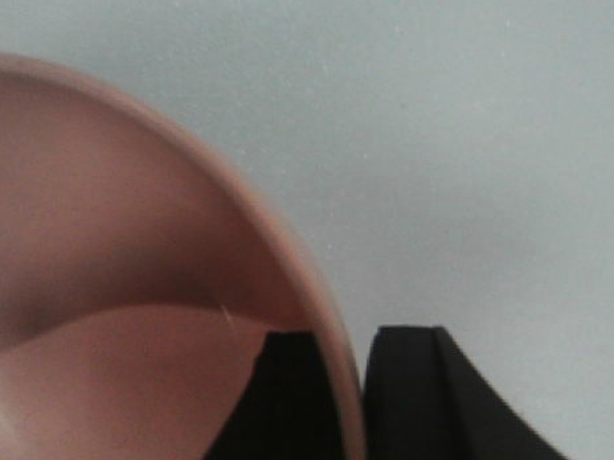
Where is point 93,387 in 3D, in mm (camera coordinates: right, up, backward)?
(-50, -37, -158)

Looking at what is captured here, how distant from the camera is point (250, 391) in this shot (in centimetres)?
9.6

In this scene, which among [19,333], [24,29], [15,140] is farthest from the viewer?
[24,29]

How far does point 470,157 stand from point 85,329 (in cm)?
13.2

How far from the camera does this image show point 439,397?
0.313 ft

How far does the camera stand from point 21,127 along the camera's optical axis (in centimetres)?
13.6

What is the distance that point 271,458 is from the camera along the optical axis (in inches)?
3.23

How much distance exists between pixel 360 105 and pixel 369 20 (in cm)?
3.1

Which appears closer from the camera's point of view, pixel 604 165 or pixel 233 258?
pixel 233 258

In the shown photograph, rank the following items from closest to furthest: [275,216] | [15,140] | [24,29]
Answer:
[15,140], [275,216], [24,29]

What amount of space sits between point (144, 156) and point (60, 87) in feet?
0.332

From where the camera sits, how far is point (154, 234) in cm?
15.1

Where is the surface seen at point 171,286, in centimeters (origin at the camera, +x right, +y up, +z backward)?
(-3.2, -1.3, -15.6)

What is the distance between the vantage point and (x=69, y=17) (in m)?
0.239

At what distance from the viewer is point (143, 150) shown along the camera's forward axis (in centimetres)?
14.1

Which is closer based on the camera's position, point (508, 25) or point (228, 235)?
point (228, 235)

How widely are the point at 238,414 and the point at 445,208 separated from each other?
14.3 cm

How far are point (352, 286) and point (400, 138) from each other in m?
0.053

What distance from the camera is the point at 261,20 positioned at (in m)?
0.230

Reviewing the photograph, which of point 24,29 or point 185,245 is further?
point 24,29

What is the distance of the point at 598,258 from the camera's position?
0.210 metres

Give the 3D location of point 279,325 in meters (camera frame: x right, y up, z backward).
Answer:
(-0.006, -0.022, -0.154)

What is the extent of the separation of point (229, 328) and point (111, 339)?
0.028 metres
